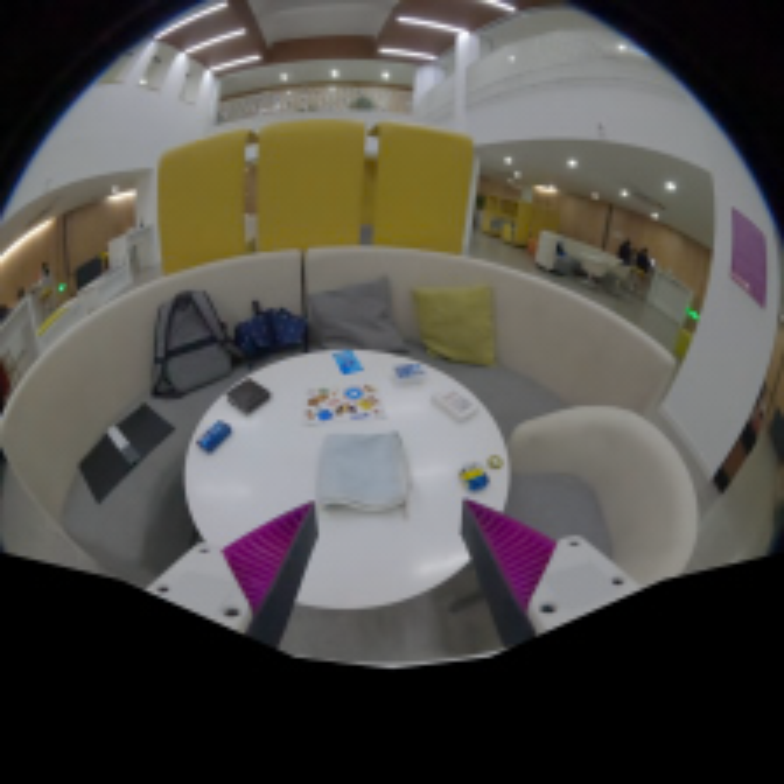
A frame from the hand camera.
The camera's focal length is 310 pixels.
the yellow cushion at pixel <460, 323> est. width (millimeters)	358
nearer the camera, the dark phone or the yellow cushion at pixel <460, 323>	dark phone
